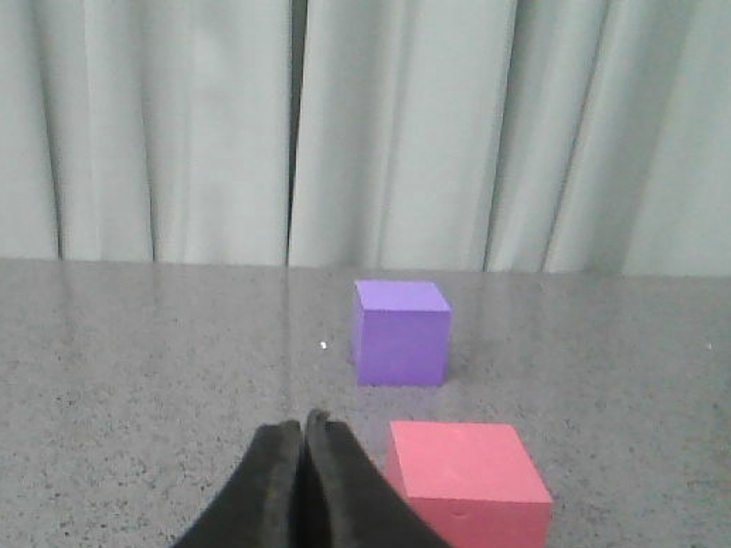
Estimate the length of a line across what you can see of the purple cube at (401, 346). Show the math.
Real size ≈ 7.6 cm
Edge pixels: (401, 282), (401, 384)
Size in pixels = 384 − 282 = 102 px
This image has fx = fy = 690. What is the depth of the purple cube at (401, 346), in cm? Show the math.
Distance from the camera = focal length × real size ÷ size in pixels = 690 × 7.6 ÷ 102 = 51.4 cm
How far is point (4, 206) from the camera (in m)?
0.711
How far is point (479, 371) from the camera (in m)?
0.522
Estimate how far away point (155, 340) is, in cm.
55.9
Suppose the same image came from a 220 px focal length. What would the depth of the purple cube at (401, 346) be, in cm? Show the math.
Distance from the camera = focal length × real size ÷ size in pixels = 220 × 7.6 ÷ 102 = 16.4 cm
